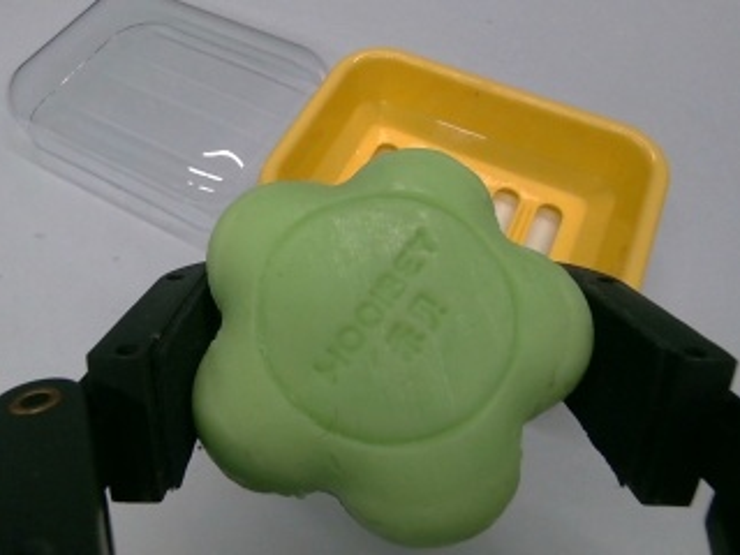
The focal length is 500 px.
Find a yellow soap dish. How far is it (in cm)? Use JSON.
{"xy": [570, 167], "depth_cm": 19.6}
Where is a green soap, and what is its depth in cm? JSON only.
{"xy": [403, 341], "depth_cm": 6.9}
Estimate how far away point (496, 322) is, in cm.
6.9
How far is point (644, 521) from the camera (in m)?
0.156
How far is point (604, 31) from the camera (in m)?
0.255
